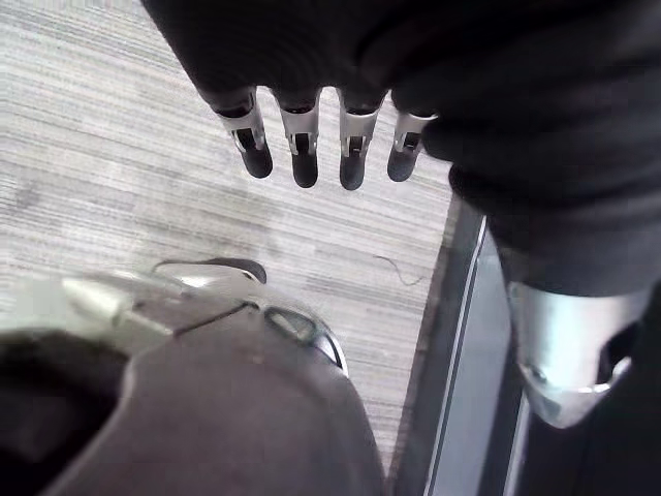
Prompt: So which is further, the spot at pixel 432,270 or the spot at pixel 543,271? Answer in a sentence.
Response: Checking the spot at pixel 432,270 against the spot at pixel 543,271, the farther from the camera turns out to be the spot at pixel 432,270.

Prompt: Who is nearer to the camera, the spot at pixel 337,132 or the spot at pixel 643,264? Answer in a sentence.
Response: When the spot at pixel 337,132 and the spot at pixel 643,264 are compared by distance to the camera, the closer is the spot at pixel 643,264.

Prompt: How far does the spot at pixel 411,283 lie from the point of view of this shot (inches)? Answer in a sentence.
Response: The camera is separated from the spot at pixel 411,283 by 25.1 in.

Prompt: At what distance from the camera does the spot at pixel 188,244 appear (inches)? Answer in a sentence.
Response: From the lens, the spot at pixel 188,244 is about 21.2 in away.

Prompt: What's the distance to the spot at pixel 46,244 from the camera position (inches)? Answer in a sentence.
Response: The spot at pixel 46,244 sits 19.2 in from the camera.

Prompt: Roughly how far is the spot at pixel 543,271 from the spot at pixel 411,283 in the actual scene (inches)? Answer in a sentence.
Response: Between the spot at pixel 543,271 and the spot at pixel 411,283, the distance is 22.8 in.

